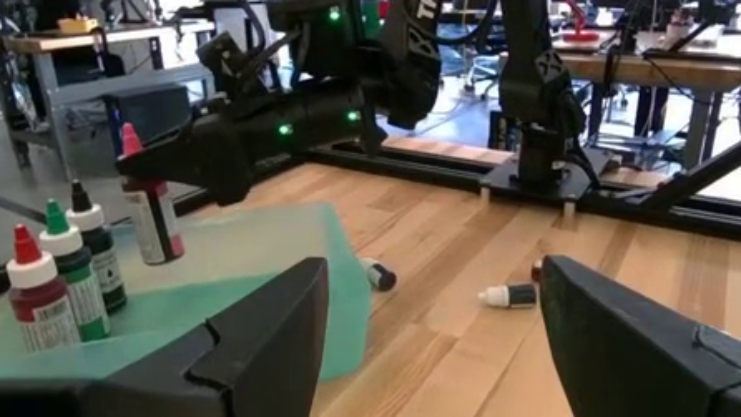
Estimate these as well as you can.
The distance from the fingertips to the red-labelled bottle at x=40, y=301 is 35 cm.
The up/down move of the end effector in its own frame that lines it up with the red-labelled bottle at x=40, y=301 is 14 cm down.
